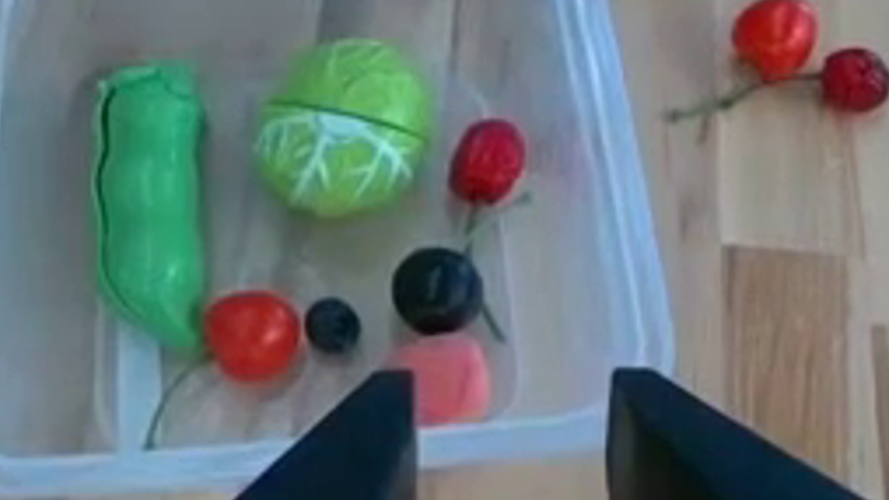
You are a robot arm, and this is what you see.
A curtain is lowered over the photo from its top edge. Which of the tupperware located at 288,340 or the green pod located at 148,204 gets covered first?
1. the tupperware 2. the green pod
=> 2
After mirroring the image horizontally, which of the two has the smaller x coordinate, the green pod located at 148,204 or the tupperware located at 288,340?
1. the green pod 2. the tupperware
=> 2
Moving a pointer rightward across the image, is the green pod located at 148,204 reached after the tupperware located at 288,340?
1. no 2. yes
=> 1
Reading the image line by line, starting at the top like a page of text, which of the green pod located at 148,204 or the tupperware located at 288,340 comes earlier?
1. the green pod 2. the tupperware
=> 1
